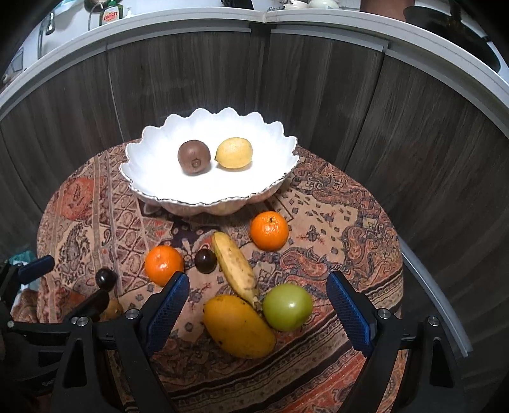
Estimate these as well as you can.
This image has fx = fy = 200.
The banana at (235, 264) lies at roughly 20 cm from the camera.
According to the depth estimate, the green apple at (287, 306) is 16 cm from the camera.
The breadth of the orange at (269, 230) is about 5 cm.
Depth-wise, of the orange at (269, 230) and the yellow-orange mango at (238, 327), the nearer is the yellow-orange mango.
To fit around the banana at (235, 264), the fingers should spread 3 cm.
